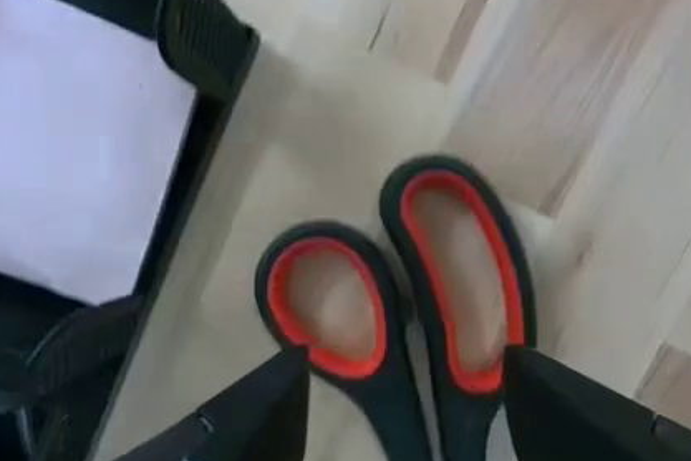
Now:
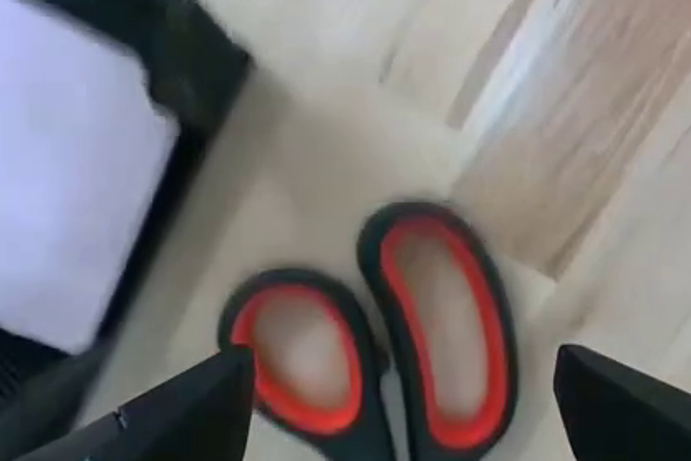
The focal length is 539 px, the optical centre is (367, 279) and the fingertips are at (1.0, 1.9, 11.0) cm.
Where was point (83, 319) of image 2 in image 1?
[124, 276]
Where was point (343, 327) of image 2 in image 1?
[368, 277]
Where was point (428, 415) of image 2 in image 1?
[450, 363]
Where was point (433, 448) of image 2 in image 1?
[455, 395]
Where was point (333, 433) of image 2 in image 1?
[361, 379]
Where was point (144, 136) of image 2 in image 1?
[167, 108]
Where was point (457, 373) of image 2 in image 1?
[476, 317]
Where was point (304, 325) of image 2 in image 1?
[332, 278]
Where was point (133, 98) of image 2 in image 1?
[154, 76]
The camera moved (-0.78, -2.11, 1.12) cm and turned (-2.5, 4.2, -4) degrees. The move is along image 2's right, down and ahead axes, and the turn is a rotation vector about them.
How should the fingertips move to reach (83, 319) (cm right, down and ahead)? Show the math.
Same point in image 1: (124, 276)
Lens distortion: small
Without the rotation = (124, 276) rotated by (2.5, -4.2, 4) degrees = (76, 233)
Shift in y = 233 - 319 = -86 px
Pixels from centre = 233 - 279 = -46 px
Depth = (focal length * move down - pixels from centre * move ahead) / shift = (539 * (-2.11) - (-46) * 1.12) / (-86) = (-1137.29 - (-51.52)) / (-86) = -1085.77 / (-86) = 12.6 cm
Right of the camera = (x - centre x) * depth / focal length = (83 - 367) * 12.6 / 539 = -6.6 cm
Down from the camera = (y - centre y) * depth / focal length = (319 - 279) * 12.6 / 539 = 0.9 cm
Offset = (right, down, depth) - fingertips = (-6.6, 0.9, 12.6) - (1.0, 1.9, 11.0) = (-7.6, -1.0, 1.6) cm
Between the fingers? no
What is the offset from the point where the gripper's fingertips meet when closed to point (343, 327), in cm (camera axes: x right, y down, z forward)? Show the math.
Same point in image 1: (368, 277)
Lens distortion: small
Without the rotation = (368, 277) rotated by (2.5, -4.2, 4) degrees = (329, 252)
Shift in y = 252 - 327 = -75 px
Pixels from centre = 252 - 279 = -27 px
Depth = (focal length * move down - pixels from centre * move ahead) / shift = (539 * (-2.11) - (-27) * 1.12) / (-75) = (-1137.29 - (-30.24)) / (-75) = -1107.05 / (-75) = 14.8 cm
Right of the camera = (x - centre x) * depth / focal length = (343 - 367) * 14.8 / 539 = -0.7 cm
Down from the camera = (y - centre y) * depth / focal length = (327 - 279) * 14.8 / 539 = 1.3 cm
Offset = (right, down, depth) - fingertips = (-0.7, 1.3, 14.8) - (1.0, 1.9, 11.0) = (-1.7, -0.6, 3.8) cm
Between the fingers? no
